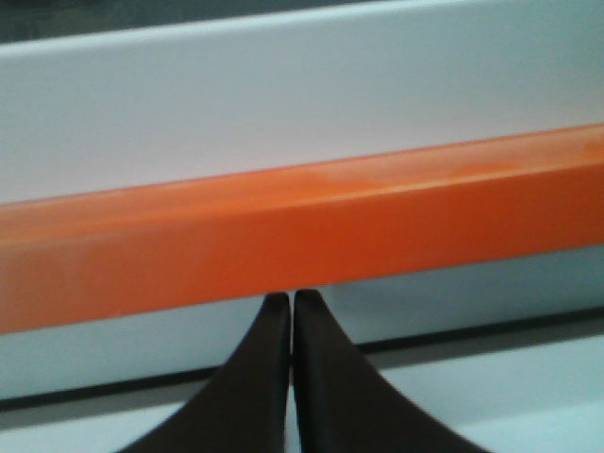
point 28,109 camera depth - 0.11 metres
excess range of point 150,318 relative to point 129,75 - 0.03 metres
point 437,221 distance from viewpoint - 0.11 metres
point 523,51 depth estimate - 0.12 metres
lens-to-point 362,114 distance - 0.12 metres
